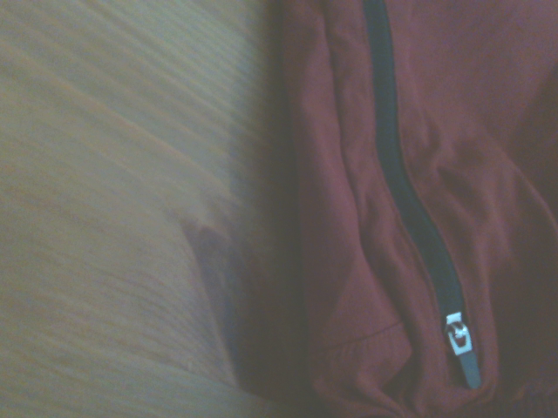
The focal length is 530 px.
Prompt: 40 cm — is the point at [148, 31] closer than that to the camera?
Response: Yes

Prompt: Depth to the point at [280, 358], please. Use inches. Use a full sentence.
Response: Along the camera's viewing axis, the point at [280, 358] is 6.1 in out.

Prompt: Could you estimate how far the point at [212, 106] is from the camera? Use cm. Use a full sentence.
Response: The camera is separated from the point at [212, 106] by 15.4 cm.

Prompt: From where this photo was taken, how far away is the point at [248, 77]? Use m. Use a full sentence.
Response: Looking through the camera, the point at [248, 77] is about 0.162 m away.

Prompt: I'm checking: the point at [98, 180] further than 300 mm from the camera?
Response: No

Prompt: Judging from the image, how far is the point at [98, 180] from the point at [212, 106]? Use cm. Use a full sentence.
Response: A straight line from the point at [98, 180] to the point at [212, 106] would be 4.0 cm long.

